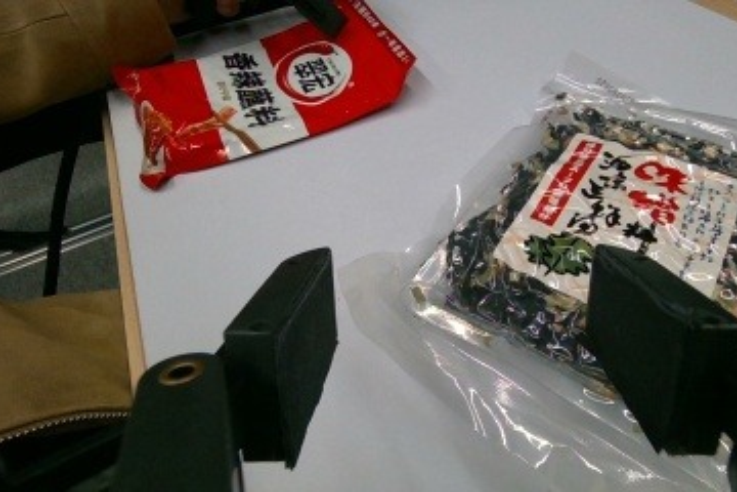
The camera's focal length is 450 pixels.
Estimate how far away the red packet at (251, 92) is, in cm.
33.2
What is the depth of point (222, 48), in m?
0.408
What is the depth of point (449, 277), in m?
0.225
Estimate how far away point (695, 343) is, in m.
0.067
